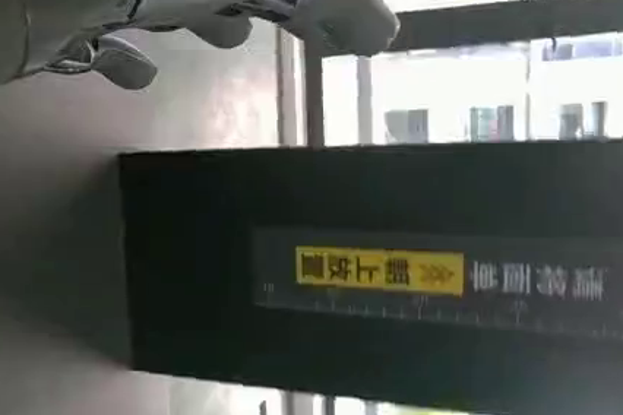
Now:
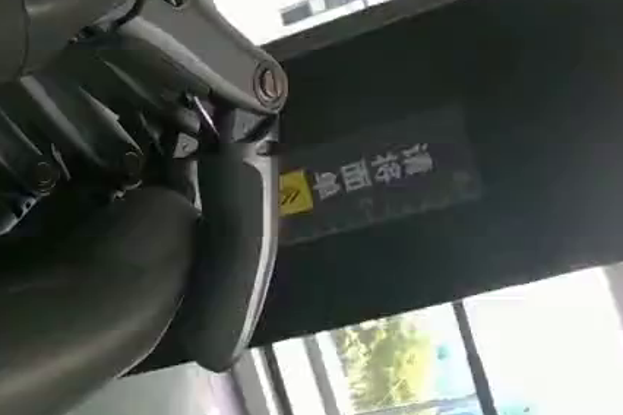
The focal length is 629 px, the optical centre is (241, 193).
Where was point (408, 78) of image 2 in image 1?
[606, 194]
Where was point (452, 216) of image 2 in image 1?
[607, 344]
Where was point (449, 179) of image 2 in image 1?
[617, 307]
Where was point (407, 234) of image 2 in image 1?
[553, 345]
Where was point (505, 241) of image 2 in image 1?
out of view
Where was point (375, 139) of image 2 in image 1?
[549, 244]
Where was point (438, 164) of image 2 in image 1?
[609, 289]
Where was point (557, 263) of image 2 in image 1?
out of view
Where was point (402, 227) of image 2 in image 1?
[551, 337]
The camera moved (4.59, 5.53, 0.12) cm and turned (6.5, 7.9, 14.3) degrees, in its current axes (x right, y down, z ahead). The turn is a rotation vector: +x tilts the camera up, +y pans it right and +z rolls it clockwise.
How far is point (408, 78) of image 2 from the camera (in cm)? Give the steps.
Match in image 1: (606, 194)
Lens distortion: small
With the camera's turn undone = (606, 194) rotated by (-6.5, -7.9, -14.3) degrees = (497, 188)
Disparity in y = 188 - 78 = 110 px
Pixels from centre = 188 - 193 = -5 px
Depth = (focal length * move down - pixels from centre * move ahead) / disparity = (629 * 5.53 - (-5) * 0.12) / 110 = (3478.37 - (-0.6)) / 110 = 3478.97 / 110 = 31.6 cm
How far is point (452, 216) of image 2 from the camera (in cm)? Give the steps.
Match in image 1: (607, 344)
Lens distortion: small
With the camera's turn undone = (607, 344) rotated by (-6.5, -7.9, -14.3) degrees = (539, 326)
Disparity in y = 326 - 216 = 110 px
Pixels from centre = 326 - 193 = 133 px
Depth = (focal length * move down - pixels from centre * move ahead) / disparity = (629 * 5.53 - 133 * 0.12) / 110 = (3478.37 - 15.96) / 110 = 3462.41 / 110 = 31.5 cm
